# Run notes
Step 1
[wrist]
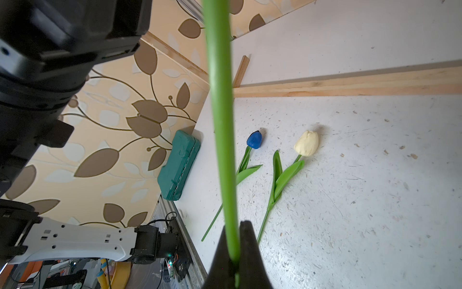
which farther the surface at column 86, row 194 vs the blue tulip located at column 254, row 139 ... The surface at column 86, row 194.
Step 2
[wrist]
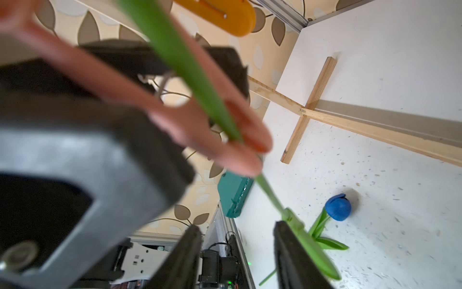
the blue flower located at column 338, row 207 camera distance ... 273 mm.
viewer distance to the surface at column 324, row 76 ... 397 mm.
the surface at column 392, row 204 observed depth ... 234 mm.
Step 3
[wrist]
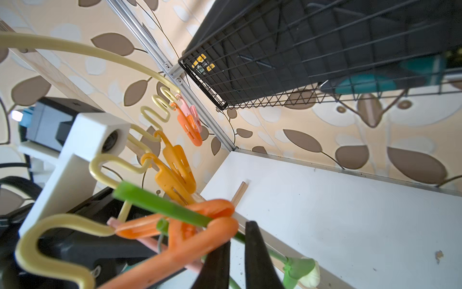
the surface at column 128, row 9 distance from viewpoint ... 537 mm.
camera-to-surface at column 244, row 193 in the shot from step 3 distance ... 561 mm.
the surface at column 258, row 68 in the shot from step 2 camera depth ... 628 mm.
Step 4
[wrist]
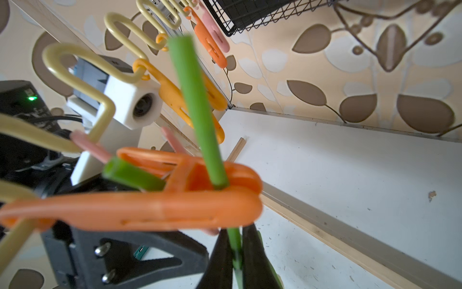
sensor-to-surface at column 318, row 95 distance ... 395 mm.
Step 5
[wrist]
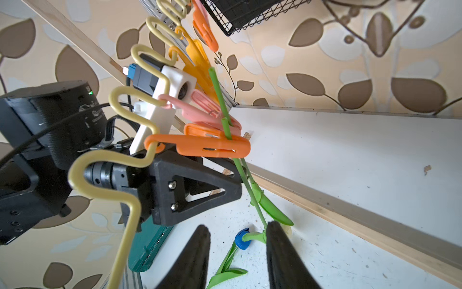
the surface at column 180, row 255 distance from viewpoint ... 73 mm.
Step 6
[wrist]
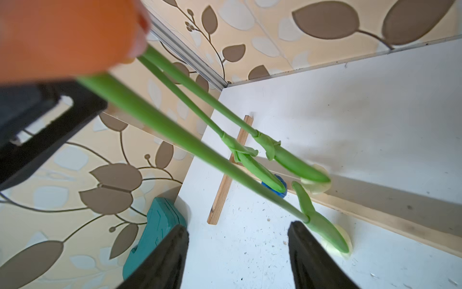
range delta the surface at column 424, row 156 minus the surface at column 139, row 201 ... -352 mm.
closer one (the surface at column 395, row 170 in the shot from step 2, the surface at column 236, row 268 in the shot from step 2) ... The surface at column 395, row 170 in the shot from step 2.
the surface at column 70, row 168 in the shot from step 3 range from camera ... 110 mm.
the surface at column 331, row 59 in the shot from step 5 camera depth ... 339 mm.
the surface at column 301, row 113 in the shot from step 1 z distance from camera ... 335 mm.
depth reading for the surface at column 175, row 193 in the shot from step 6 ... 626 mm.
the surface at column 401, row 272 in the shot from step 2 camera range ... 208 mm.
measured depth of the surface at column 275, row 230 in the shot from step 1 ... 302 mm.
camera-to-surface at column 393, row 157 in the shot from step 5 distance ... 308 mm.
